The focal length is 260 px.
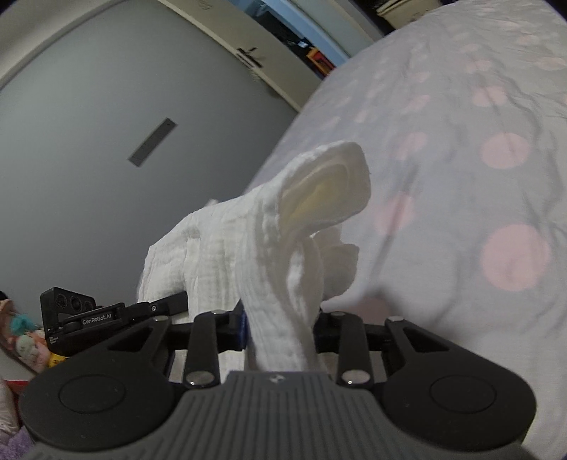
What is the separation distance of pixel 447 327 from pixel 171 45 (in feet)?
7.695

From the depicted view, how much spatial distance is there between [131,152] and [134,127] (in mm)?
181

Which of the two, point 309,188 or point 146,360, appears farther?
point 309,188

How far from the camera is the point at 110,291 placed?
4.452 feet

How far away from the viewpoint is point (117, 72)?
135.7 centimetres

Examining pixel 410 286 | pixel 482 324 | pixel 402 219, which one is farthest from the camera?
pixel 402 219

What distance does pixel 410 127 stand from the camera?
41.1cm

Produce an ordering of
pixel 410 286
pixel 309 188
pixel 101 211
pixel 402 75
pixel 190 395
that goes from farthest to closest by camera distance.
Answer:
pixel 101 211 → pixel 402 75 → pixel 410 286 → pixel 309 188 → pixel 190 395

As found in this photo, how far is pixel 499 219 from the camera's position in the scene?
0.197 meters

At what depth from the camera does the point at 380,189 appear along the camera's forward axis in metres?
0.382

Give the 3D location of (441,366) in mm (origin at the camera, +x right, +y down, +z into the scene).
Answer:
(43, 34, 54)

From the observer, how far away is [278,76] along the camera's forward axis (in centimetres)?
195.9

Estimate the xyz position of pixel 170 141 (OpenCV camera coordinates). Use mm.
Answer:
(-731, -650, 1603)

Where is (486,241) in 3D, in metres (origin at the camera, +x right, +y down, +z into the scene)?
(0.203, 0.003, 0.201)

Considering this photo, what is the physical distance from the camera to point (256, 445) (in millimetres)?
37

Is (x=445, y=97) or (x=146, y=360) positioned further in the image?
(x=445, y=97)

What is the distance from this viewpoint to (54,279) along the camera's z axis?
1.162 meters

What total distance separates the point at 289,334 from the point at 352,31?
373.4cm

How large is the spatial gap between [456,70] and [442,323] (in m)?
0.536

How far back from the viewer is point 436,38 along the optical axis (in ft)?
1.832

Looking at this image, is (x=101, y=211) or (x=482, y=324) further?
(x=101, y=211)

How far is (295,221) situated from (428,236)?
0.756 feet

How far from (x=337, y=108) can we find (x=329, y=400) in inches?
35.85
